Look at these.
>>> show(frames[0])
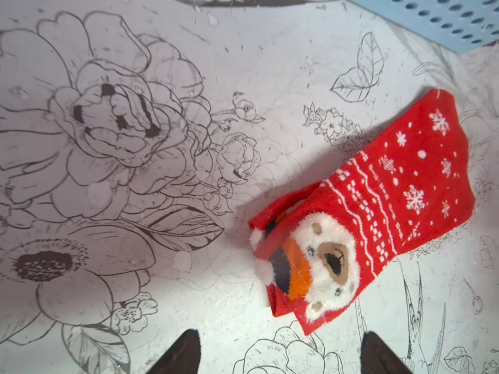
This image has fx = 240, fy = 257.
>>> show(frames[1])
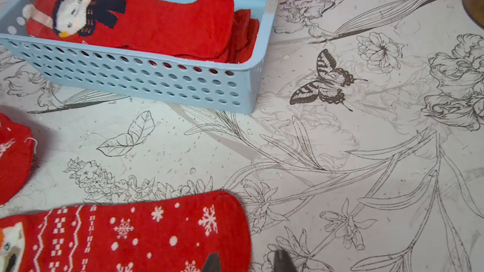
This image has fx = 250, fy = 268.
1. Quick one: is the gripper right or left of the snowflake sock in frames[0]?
left
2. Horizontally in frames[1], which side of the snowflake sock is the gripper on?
right
